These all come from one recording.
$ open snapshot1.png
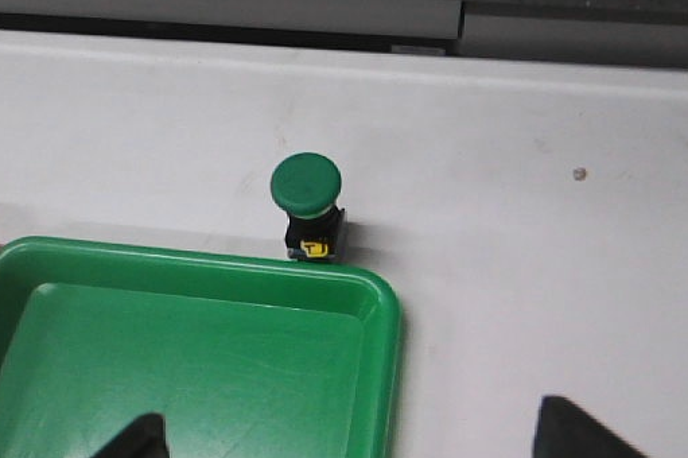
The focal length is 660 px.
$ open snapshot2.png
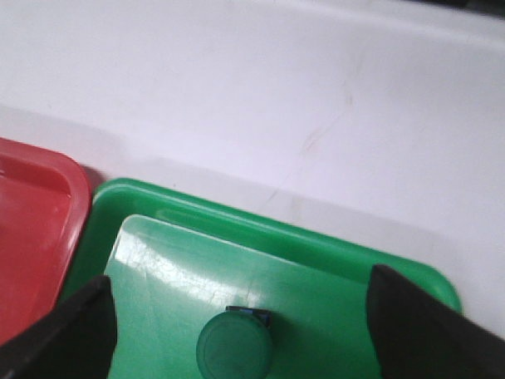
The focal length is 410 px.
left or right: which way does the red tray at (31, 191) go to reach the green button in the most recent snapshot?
Right.
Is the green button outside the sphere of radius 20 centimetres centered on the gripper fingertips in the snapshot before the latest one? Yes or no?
Yes.
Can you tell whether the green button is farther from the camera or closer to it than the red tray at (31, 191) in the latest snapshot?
Closer.
